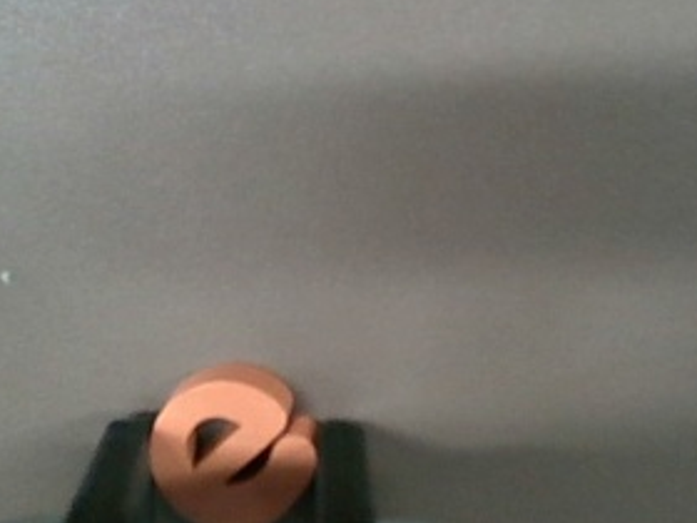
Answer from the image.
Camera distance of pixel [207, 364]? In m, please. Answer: About 0.160 m.
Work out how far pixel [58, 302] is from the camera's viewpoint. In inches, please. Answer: Depth: 6.3 in.
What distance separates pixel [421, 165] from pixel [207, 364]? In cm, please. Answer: Best guess: 4.8 cm.
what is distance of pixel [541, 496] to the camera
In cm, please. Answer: Around 16.2 cm.
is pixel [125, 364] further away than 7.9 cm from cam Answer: Yes.
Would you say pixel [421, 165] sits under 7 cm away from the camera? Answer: No.
